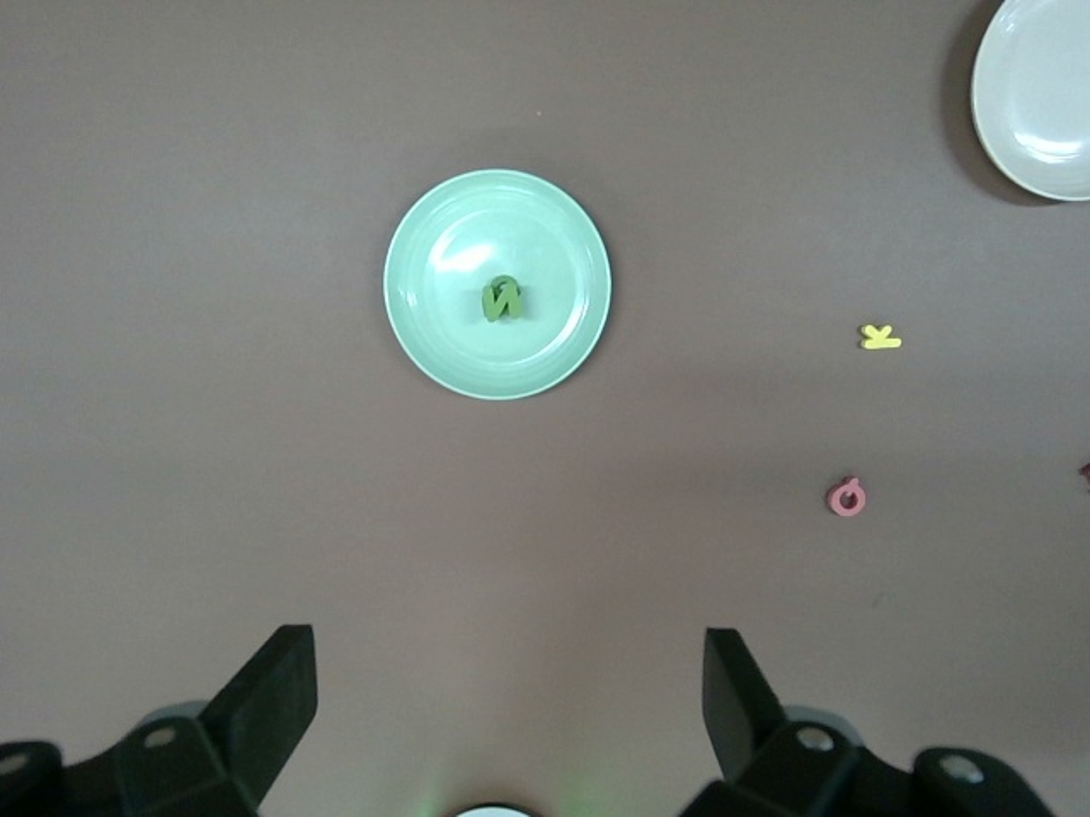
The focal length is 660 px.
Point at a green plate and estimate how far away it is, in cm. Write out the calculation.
Position in the image: (445, 332)
Endpoints: (497, 169), (497, 400)
Size in pixels = 400 − 169 = 231 px
True size ≈ 20.2 cm
Depth = focal length × true size ÷ size in pixels = 660 × 20.2 ÷ 231 = 57.7 cm
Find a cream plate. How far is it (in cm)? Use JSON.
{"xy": [1039, 96], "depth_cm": 56.6}
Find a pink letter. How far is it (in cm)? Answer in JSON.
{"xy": [847, 497], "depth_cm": 63.7}
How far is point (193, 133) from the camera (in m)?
0.583
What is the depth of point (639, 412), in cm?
62.7
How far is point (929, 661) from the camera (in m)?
0.673
